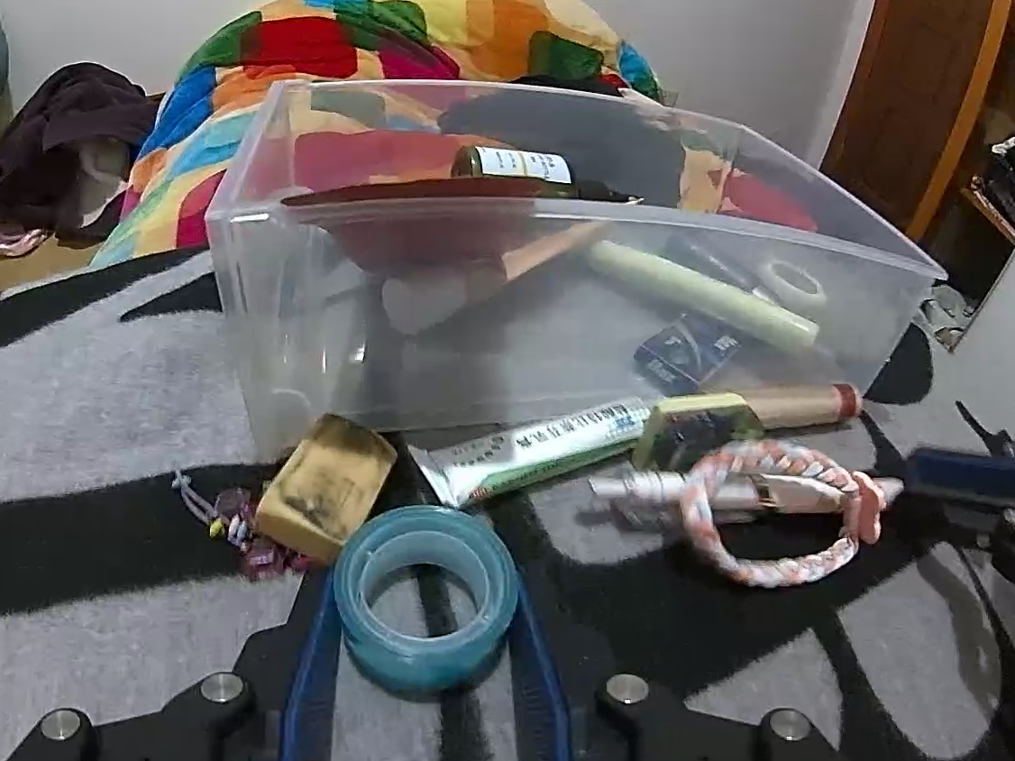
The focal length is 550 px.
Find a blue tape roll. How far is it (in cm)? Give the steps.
Position in the image: (414, 536)
Endpoints: (341, 617), (517, 576)
Span in the image = √((517 - 341)² + (617 - 576)²) = 181 px
Physical span ≈ 3.7 cm
Depth = focal length · physical span / span in the image = 550 · 3.7 / 181 = 11.2 cm
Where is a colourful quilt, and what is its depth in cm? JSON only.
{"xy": [479, 26], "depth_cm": 66.8}
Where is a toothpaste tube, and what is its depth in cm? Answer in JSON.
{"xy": [463, 474], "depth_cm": 14.2}
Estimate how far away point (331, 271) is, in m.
0.12
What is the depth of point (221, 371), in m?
0.17
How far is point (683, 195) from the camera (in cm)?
27.2
